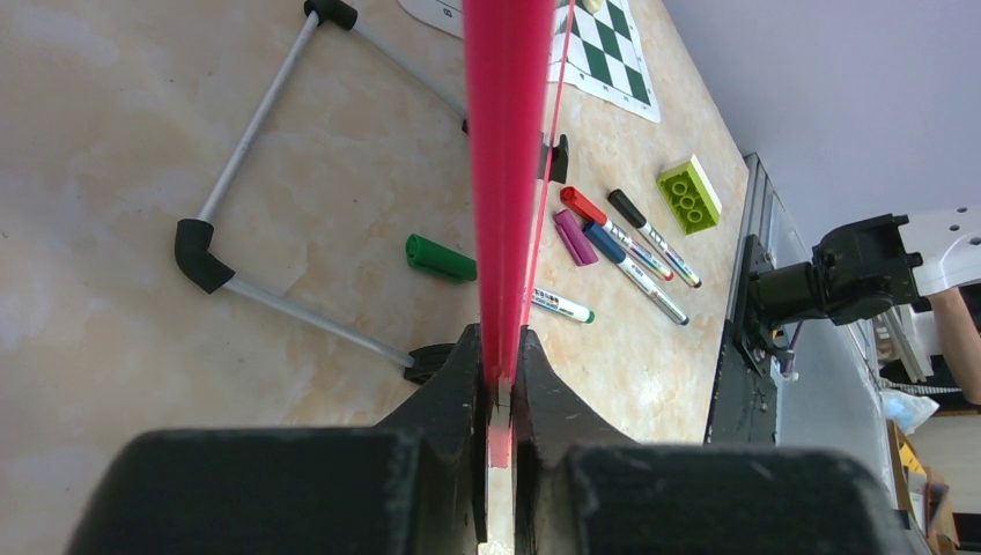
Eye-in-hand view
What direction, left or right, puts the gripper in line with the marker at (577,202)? Right
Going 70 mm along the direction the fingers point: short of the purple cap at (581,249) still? Yes
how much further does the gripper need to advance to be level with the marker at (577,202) 18.2 cm
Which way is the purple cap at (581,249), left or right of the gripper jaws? Right
